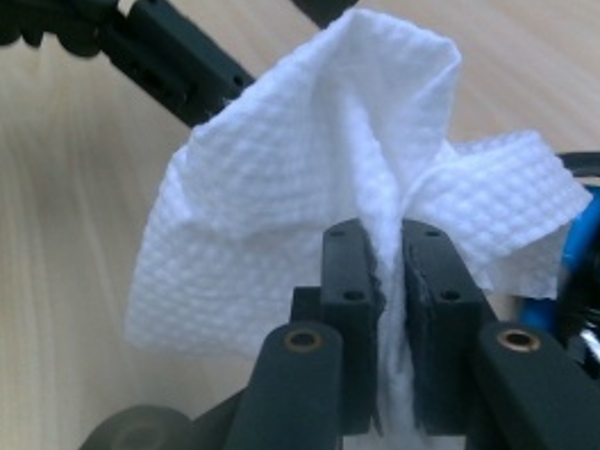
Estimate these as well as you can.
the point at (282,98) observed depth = 8.8 centimetres
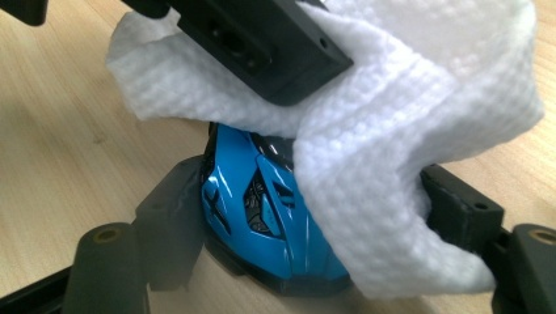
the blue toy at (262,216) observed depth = 8.2 centimetres
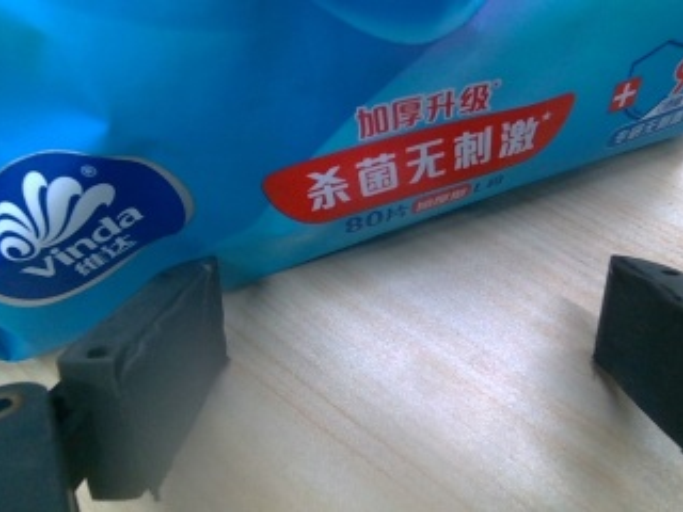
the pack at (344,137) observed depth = 8.4 centimetres
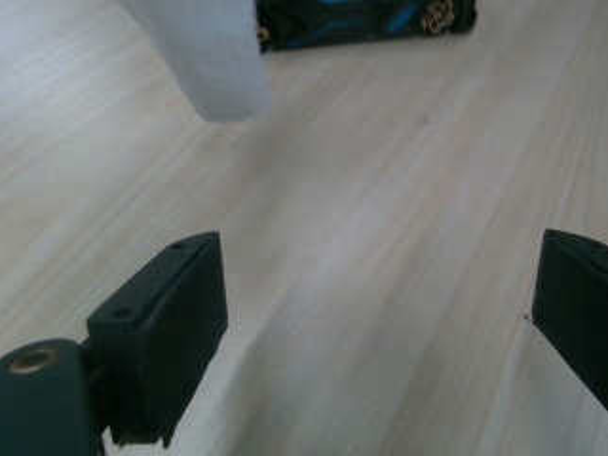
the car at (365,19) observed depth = 19.0 centimetres
